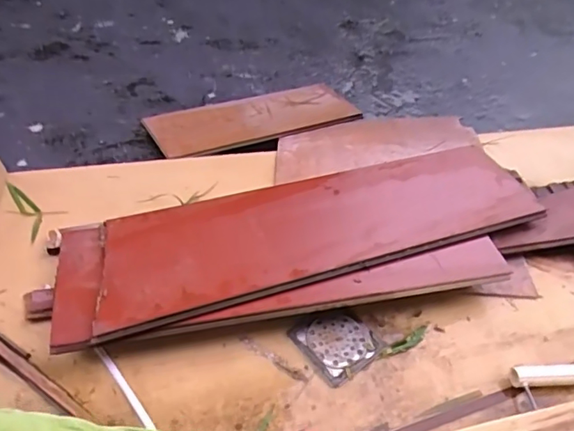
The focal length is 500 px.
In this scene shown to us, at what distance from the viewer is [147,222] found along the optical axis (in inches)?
28.58

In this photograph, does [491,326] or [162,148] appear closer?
[491,326]

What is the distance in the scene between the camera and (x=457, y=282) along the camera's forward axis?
71.4cm

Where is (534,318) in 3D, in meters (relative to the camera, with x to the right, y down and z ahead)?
(0.365, 0.151, 0.737)

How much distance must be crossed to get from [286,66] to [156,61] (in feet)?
1.096

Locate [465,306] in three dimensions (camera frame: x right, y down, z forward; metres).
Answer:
(0.265, 0.135, 0.742)

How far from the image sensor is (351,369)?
0.661 meters

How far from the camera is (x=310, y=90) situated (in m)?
1.194

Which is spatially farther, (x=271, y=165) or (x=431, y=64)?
(x=431, y=64)

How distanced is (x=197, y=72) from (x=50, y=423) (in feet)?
3.469

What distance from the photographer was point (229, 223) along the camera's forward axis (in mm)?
750

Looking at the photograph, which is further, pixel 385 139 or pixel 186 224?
pixel 385 139

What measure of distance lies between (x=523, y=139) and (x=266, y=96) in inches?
22.40

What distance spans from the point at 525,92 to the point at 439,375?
0.917m

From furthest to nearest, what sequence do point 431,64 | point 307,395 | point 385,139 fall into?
point 431,64 → point 385,139 → point 307,395

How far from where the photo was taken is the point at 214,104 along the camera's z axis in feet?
3.833

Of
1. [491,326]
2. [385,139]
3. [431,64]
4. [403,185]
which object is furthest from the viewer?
[431,64]

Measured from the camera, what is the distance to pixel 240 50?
4.301 ft

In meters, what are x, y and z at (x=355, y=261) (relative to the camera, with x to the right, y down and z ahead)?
(0.098, 0.065, 0.713)

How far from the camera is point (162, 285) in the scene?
66.0 cm

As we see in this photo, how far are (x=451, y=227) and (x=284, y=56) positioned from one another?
749 millimetres

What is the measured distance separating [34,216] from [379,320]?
552mm

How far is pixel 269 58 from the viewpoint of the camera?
1.292 metres
